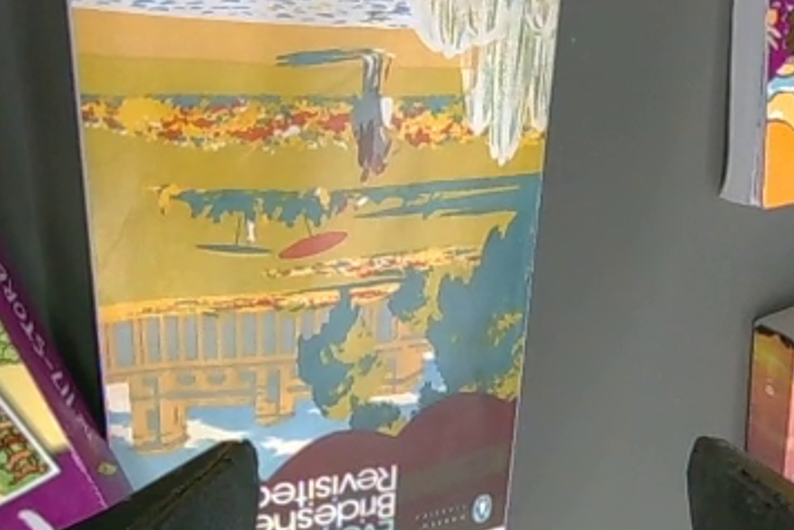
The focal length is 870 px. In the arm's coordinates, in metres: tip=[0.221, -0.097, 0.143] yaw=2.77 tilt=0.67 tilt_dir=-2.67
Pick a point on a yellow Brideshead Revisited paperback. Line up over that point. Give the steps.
Yellow Brideshead Revisited paperback: pixel (310, 217)
Going straight down, the gripper lands at: (292, 289)
Gap right in the image ≈ 0.006 m
Gap up in the image ≈ 0.020 m
Image right, in the arm's axes = (cos(yaw), sin(yaw)) = (cos(2.77), sin(2.77)) = (-0.932, 0.363)
Image up, in the arm's axes = (-sin(yaw), cos(yaw)) = (-0.363, -0.932)
Move = gap right * image right + gap up * image up = 0.006 * (-0.932, 0.363) + 0.020 * (-0.363, -0.932) = (-0.013, -0.016) m
Goal = tip + move = (0.221, -0.097) + (-0.013, -0.016) = (0.208, -0.113) m
Length of the move = sqrt((-0.013)^2 + (-0.016)^2) = 0.021 m
Lined up already (within 0.02 m)? 0.021 >= 0.02, so no
